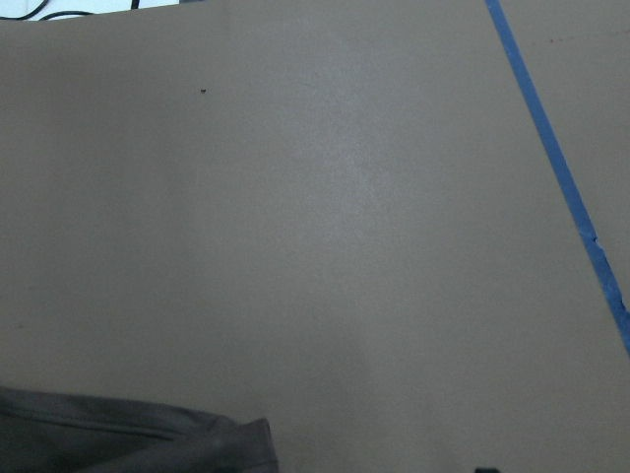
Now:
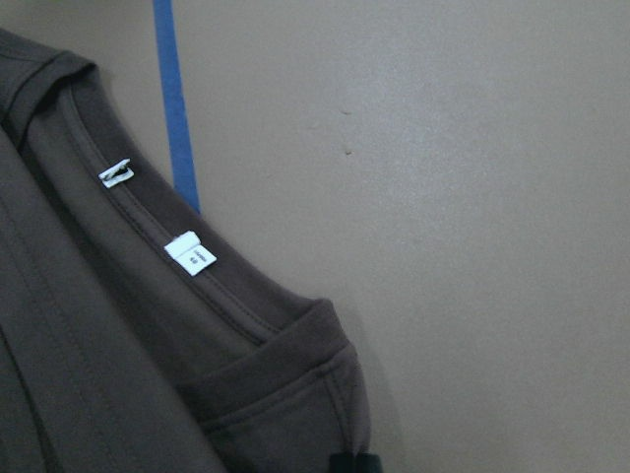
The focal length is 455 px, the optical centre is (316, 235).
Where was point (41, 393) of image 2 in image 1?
out of view
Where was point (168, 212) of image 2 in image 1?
out of view
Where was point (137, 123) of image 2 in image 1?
out of view
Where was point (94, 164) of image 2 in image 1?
out of view
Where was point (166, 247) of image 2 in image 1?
out of view
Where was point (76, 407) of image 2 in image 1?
out of view
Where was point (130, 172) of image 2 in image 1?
out of view
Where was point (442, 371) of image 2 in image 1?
out of view
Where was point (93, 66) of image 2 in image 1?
out of view
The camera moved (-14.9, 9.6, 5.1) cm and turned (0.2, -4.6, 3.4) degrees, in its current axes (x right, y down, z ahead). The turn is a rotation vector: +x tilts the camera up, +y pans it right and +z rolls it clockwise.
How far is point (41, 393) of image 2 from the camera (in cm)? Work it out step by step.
Match in image 1: out of view, so can't triangulate
Depth ~ 16.1 cm
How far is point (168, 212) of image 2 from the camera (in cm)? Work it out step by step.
Match in image 1: out of view, so can't triangulate
Depth ~ 19.7 cm
